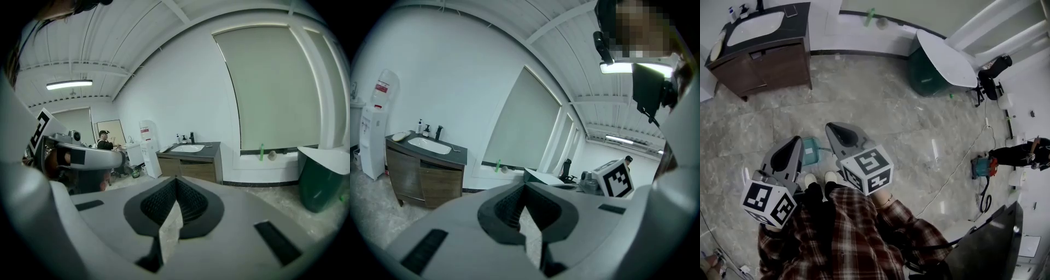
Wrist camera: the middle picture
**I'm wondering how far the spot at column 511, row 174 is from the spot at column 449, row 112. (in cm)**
They're about 147.5 centimeters apart.

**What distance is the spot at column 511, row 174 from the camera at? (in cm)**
Depth: 161.4 centimeters.

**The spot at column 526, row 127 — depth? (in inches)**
The camera is 68.1 inches from the spot at column 526, row 127.

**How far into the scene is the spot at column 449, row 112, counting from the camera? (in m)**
Estimated at 0.798 meters.

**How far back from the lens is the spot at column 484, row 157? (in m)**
Roughly 1.351 meters.

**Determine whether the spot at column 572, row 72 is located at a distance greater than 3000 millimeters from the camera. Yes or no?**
no

